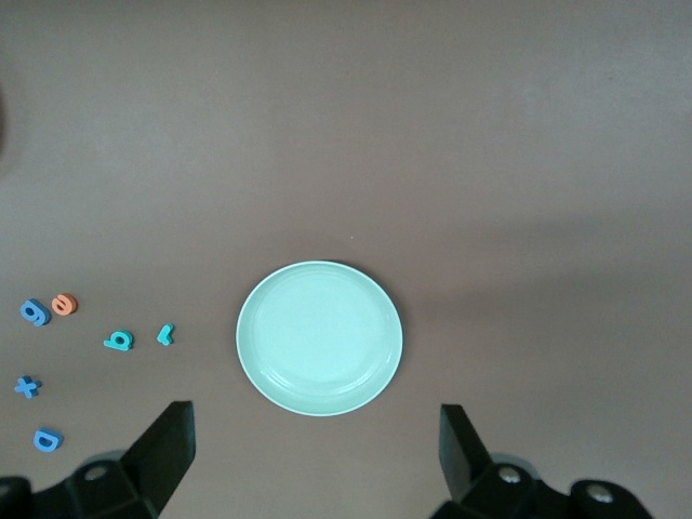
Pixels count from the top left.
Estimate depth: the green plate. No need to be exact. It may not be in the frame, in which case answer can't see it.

The distance between the lens and the green plate is 521 mm.

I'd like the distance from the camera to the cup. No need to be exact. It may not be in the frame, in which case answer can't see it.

can't see it

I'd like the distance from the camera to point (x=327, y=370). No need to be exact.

The distance from the camera to point (x=327, y=370) is 530 mm.

